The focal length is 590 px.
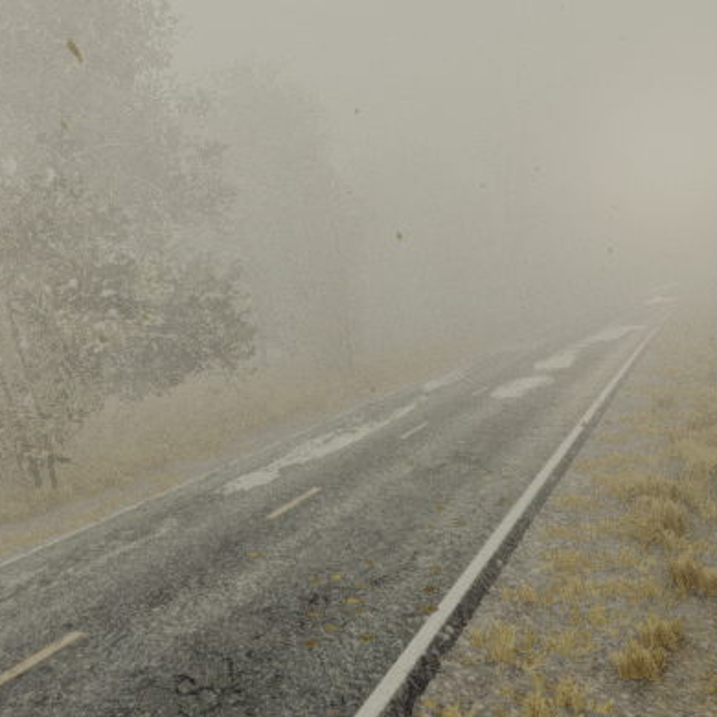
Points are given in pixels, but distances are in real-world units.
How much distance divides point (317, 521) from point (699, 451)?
242 inches

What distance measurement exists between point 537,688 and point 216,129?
32.3 metres

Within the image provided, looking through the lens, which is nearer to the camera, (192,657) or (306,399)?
(192,657)

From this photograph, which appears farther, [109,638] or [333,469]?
[333,469]

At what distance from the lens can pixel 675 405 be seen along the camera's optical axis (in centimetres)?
1534

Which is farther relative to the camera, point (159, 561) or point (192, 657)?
point (159, 561)

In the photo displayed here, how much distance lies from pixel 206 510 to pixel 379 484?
3144mm

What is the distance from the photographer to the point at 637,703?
5404mm

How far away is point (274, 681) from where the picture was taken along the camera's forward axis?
5822mm

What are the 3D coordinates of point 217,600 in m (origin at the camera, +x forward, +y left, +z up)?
(7.38, 1.73, -2.88)

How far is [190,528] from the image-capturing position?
9.94 m

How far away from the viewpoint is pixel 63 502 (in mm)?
13339

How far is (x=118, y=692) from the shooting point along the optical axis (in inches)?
229

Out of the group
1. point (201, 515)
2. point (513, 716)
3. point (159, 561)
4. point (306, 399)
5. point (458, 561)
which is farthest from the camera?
point (306, 399)

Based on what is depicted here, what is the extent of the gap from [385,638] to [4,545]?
8346 mm

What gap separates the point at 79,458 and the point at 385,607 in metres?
13.6

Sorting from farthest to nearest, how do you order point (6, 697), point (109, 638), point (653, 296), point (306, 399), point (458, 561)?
1. point (653, 296)
2. point (306, 399)
3. point (458, 561)
4. point (109, 638)
5. point (6, 697)

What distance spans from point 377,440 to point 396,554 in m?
6.16

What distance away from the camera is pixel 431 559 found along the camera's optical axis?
799 centimetres

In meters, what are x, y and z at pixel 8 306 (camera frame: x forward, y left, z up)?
(13.23, 8.21, 1.24)

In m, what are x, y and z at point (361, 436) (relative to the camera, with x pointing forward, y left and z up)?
(14.96, -0.01, -1.87)

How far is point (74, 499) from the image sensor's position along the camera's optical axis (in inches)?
530
